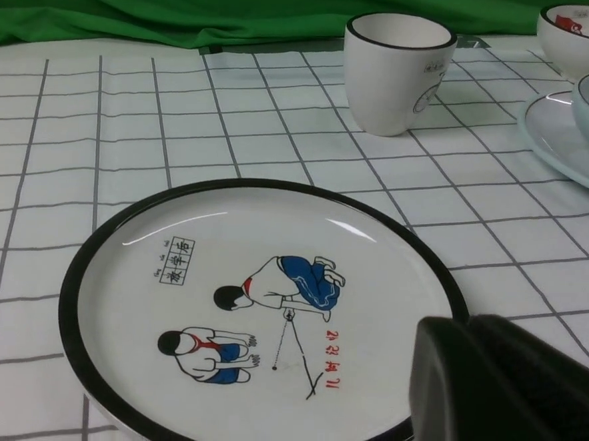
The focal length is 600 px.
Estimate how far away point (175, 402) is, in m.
0.256
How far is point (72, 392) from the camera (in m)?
0.265
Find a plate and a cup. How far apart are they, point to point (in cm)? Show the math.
Plate: at (251, 290), depth ≈ 31.4 cm
Cup: at (399, 96), depth ≈ 43.5 cm
Gap across the image ≈ 16.6 cm
Depth gap = 43.5 - 31.4 = 12.1 cm
Total distance = √(gap across the image² + depth gap²) = √(16.6² + 12.1²) = 20.5 cm
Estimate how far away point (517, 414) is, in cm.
8.1
